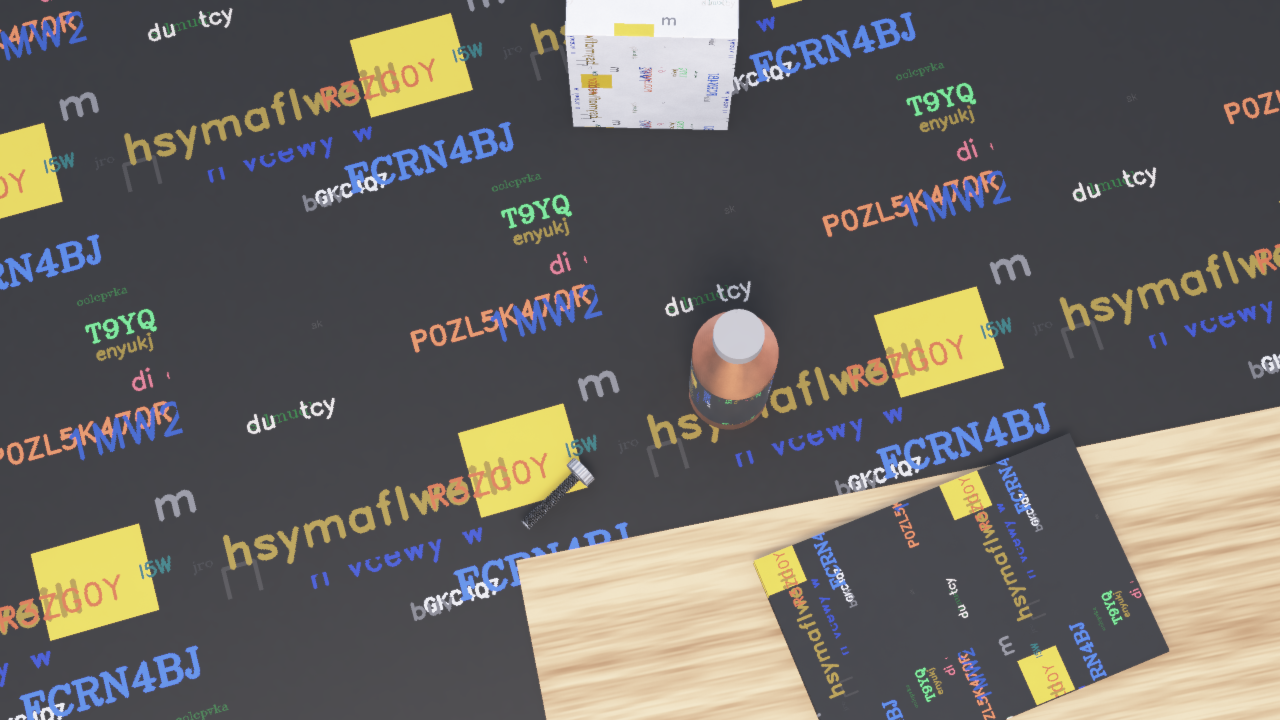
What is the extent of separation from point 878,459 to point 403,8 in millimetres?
444

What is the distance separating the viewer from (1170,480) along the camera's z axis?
1358 mm

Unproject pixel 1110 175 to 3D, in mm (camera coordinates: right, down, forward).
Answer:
(314, -123, 1407)

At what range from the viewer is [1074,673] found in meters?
1.319

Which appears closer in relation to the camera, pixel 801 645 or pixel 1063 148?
pixel 801 645

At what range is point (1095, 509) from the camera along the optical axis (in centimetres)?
134.3

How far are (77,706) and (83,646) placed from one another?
0.123ft

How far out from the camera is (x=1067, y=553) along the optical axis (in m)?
1.337

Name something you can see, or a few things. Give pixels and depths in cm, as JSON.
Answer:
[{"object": "bolt", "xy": [560, 491], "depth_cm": 134.4}]

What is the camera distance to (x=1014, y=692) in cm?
131.6

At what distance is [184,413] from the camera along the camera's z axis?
4.494 feet

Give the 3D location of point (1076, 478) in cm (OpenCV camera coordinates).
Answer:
(27.9, 7.6, 134.8)

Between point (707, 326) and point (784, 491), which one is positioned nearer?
point (707, 326)

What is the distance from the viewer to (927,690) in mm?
1317

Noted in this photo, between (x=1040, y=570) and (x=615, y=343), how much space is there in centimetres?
30.9

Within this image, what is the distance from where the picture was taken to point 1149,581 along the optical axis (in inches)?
52.87

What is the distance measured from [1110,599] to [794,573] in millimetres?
200

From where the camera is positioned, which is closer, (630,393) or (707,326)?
(707,326)
